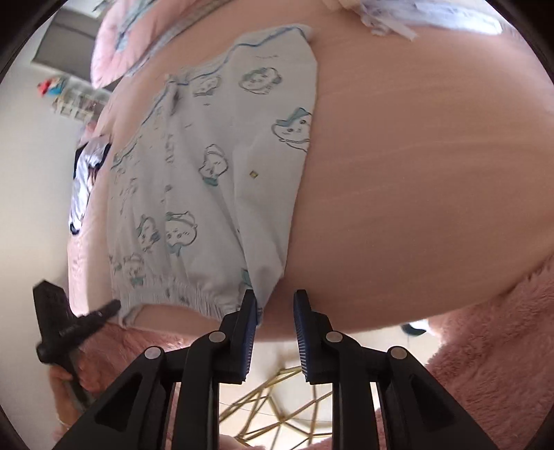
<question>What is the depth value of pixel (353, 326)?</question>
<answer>Approx. 12.5 cm</answer>
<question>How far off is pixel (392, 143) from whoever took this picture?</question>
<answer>Approx. 12.6 cm</answer>
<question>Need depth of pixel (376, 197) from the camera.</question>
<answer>Approx. 12.9 cm</answer>
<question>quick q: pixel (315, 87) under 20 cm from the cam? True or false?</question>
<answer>True</answer>
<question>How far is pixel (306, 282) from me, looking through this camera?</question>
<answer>Approx. 13.3 cm</answer>
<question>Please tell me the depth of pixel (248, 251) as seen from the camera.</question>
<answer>Approx. 13.2 cm</answer>
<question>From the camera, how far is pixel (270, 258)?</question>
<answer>Approx. 13.2 cm</answer>
